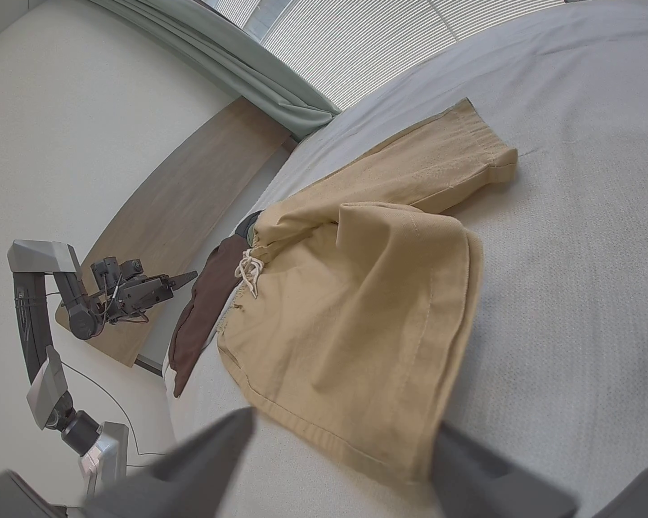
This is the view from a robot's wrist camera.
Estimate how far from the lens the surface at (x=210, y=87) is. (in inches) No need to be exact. Close to 46 in.
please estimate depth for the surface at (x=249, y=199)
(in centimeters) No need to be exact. I'd say 116 cm.
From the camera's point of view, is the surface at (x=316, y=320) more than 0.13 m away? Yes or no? Yes.
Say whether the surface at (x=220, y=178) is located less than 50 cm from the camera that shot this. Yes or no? No.
